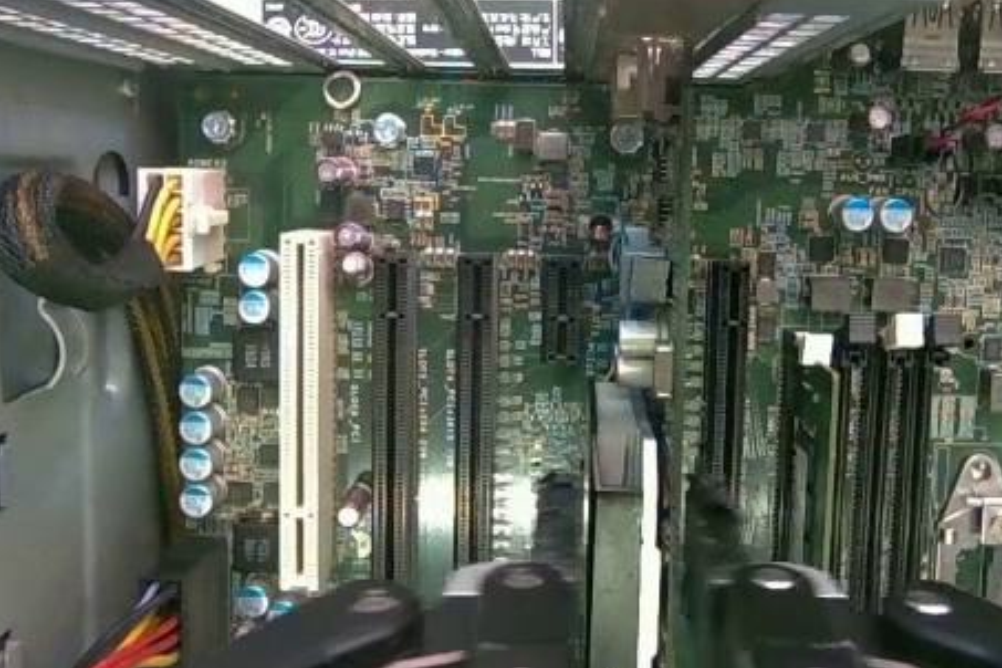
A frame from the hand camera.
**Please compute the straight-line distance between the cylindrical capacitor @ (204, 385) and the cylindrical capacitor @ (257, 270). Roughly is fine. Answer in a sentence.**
The direct distance between the cylindrical capacitor @ (204, 385) and the cylindrical capacitor @ (257, 270) works out to 0.03 m.

